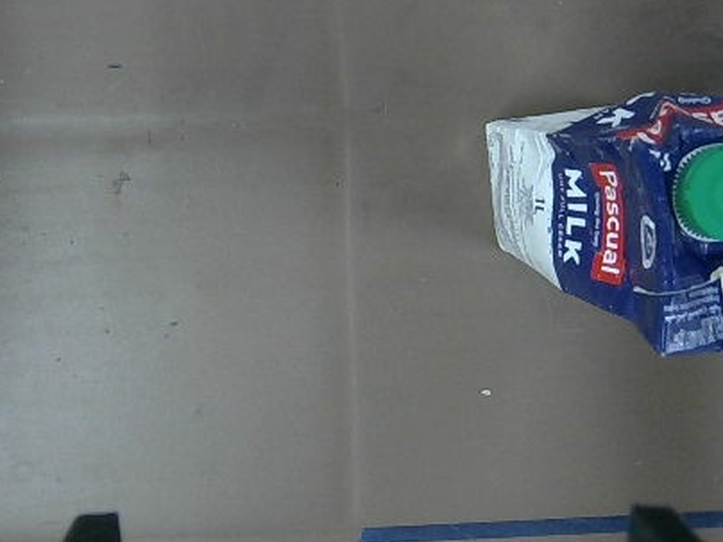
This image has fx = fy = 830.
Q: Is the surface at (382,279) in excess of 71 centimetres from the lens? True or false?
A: false
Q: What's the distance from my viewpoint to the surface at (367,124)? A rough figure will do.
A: 45 centimetres
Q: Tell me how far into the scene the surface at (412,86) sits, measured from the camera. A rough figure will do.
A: 44 centimetres
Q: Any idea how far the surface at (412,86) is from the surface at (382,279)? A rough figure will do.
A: 11 centimetres
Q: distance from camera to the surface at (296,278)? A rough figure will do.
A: 46 centimetres
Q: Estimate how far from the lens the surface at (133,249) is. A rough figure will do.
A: 45 centimetres
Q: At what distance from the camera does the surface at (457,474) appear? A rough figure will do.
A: 49 centimetres
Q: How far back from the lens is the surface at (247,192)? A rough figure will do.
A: 45 centimetres
